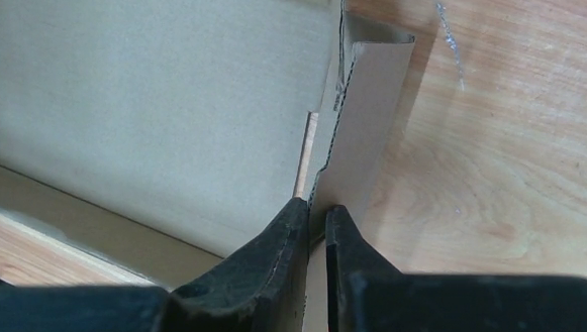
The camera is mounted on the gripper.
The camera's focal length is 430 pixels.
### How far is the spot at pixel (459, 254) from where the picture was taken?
169 millimeters or so.

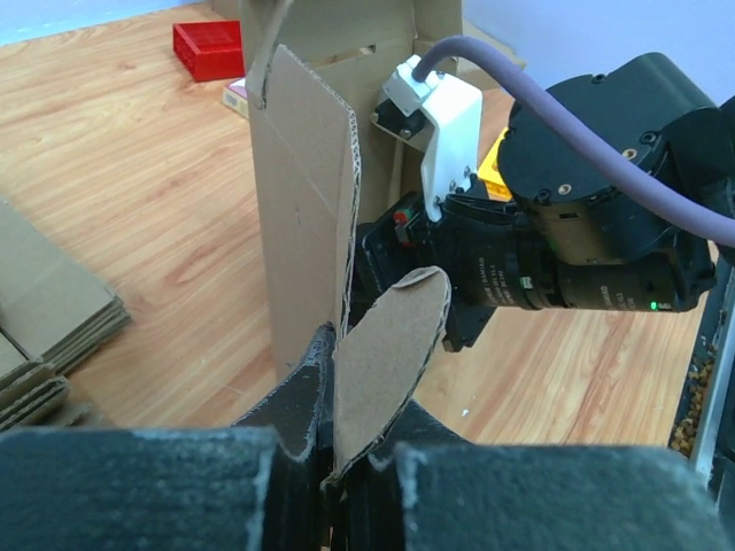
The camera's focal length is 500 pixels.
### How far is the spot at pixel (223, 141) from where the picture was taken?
478 millimeters or so.

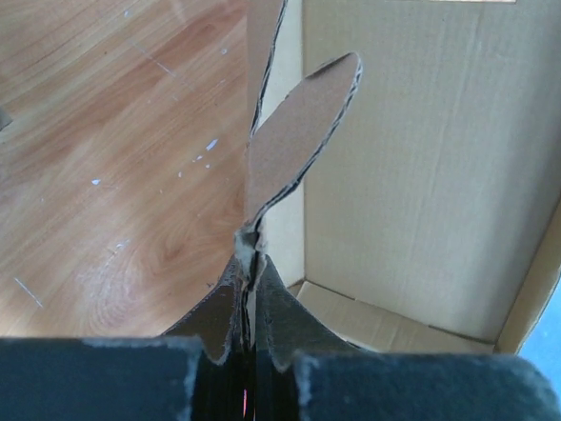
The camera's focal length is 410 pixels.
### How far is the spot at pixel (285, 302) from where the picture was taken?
97 millimeters or so.

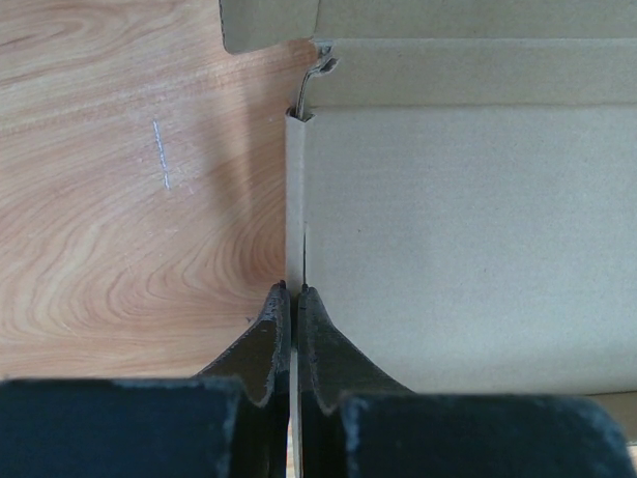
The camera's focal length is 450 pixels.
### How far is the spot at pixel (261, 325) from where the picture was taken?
106 millimeters or so.

